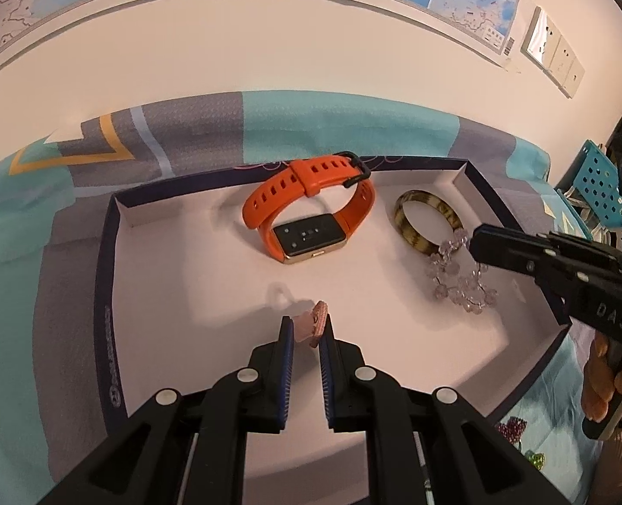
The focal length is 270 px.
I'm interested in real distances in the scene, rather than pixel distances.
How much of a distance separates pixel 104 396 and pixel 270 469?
0.079 meters

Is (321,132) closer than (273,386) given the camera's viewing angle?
No

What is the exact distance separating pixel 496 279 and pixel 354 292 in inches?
5.22

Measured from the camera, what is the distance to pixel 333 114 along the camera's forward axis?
0.709ft

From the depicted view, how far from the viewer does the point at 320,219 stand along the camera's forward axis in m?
0.162

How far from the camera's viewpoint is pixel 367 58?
19.3cm

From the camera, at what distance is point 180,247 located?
5.66 inches

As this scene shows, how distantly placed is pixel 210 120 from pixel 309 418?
0.700 ft

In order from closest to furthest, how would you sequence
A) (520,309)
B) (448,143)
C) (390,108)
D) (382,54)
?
(520,309) < (382,54) < (390,108) < (448,143)

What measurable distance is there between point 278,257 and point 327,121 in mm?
145

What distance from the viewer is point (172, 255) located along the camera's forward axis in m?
0.140

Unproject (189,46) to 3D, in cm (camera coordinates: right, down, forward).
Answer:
(-9.1, -15.8, 14.1)

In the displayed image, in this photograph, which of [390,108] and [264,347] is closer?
[264,347]

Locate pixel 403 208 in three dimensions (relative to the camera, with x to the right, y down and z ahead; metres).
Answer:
(0.073, -0.034, 0.198)

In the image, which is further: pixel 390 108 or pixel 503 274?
pixel 390 108

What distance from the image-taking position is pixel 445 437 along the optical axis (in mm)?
48

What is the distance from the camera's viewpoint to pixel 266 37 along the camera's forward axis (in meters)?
0.156

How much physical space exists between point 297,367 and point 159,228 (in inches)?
4.60

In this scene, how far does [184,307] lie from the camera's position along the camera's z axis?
126mm

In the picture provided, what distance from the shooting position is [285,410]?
7.1cm

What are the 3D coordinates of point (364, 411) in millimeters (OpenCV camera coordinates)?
(16, 46, 66)

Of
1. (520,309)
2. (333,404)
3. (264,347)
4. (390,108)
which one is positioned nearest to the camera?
(333,404)

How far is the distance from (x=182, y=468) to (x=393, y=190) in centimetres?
21.8
